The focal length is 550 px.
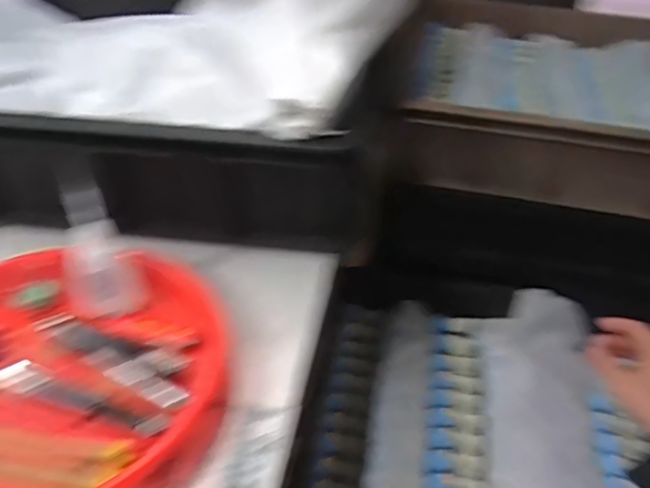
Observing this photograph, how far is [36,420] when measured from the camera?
38.5cm

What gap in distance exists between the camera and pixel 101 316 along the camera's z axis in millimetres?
475

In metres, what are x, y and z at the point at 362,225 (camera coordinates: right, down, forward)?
(0.052, -0.022, 0.735)

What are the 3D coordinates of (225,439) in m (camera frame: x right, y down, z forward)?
(-0.070, 0.139, 0.383)

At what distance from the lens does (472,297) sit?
75.2cm

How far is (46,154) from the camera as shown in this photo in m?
0.518

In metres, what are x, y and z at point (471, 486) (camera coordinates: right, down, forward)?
(0.151, 0.249, 0.529)

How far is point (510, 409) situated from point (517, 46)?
59.8 cm

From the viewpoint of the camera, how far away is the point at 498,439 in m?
0.557

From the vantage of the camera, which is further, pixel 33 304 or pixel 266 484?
pixel 33 304

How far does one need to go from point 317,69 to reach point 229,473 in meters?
0.337

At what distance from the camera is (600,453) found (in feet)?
1.838

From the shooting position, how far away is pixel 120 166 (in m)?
0.520

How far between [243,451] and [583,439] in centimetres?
39.8

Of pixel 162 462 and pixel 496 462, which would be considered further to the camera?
pixel 496 462

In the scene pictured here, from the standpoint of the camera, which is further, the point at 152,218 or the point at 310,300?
the point at 152,218

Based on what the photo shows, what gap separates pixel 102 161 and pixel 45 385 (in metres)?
0.208

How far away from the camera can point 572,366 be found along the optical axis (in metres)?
0.650

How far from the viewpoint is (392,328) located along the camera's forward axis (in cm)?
70.6

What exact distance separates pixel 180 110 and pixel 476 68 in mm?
499

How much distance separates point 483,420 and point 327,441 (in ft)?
0.577

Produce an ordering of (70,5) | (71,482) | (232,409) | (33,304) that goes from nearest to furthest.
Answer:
(71,482) < (232,409) < (33,304) < (70,5)

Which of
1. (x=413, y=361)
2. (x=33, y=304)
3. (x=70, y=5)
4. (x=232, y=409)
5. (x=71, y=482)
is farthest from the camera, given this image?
(x=70, y=5)
